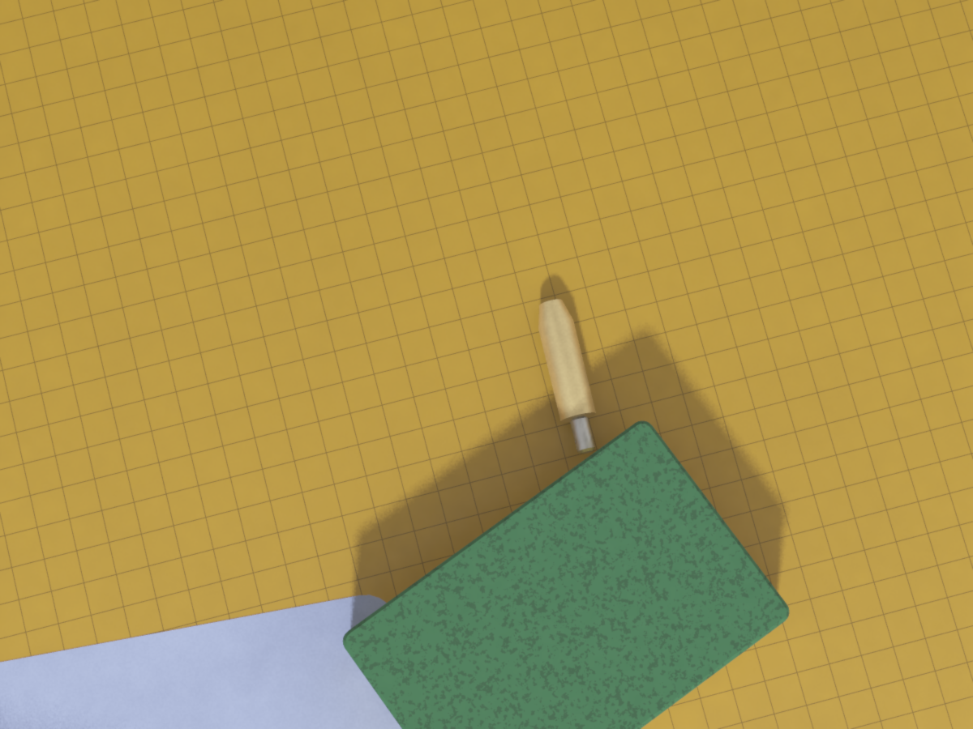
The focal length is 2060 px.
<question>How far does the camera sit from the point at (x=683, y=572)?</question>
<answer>It's about 0.592 metres away.</answer>
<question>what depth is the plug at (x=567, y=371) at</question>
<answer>It's 0.624 metres away.</answer>
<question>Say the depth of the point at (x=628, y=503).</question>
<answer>Depth: 0.596 metres.</answer>
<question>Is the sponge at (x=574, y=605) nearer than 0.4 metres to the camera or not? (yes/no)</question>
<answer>no</answer>
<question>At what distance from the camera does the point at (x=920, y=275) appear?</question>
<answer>The camera is 0.642 metres from the point at (x=920, y=275).</answer>
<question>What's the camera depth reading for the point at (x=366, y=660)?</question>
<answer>Close to 0.587 metres.</answer>
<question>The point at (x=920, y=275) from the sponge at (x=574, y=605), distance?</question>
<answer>Roughly 0.155 metres in a straight line.</answer>
